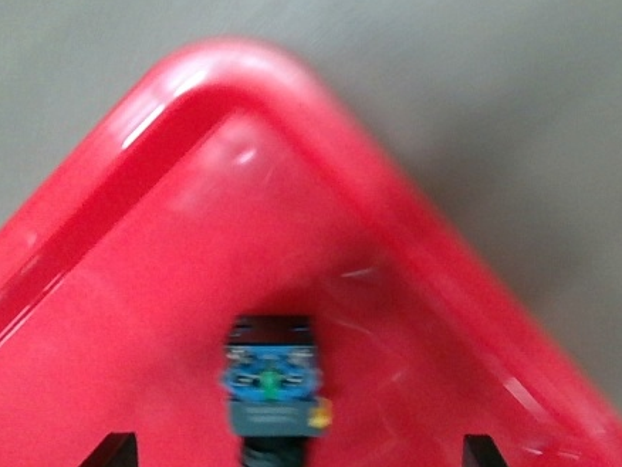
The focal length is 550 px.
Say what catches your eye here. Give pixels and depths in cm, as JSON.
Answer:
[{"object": "red tray", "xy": [93, 362], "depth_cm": 23.1}, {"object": "button", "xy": [271, 400], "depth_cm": 20.2}]

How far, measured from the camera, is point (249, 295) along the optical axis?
22.2 cm

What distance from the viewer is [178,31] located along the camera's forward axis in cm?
19.7

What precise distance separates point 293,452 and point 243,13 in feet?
0.54

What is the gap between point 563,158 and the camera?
20.6 centimetres

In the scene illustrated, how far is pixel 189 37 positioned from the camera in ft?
0.65

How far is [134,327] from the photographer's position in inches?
8.91

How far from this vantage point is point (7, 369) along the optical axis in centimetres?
23.2

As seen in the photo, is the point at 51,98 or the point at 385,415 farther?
the point at 385,415

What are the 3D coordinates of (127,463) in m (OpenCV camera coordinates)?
(-0.048, 0.061, 0.146)

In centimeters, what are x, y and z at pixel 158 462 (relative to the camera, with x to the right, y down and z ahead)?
(-6.7, 10.0, 24.3)

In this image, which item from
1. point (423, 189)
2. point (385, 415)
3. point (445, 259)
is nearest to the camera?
point (445, 259)

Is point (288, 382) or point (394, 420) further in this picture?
point (394, 420)

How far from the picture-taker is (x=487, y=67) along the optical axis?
19.8cm

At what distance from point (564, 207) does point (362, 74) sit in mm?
94

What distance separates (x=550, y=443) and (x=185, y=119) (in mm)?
203

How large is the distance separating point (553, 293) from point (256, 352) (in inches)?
4.79

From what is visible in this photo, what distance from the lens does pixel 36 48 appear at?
200 millimetres
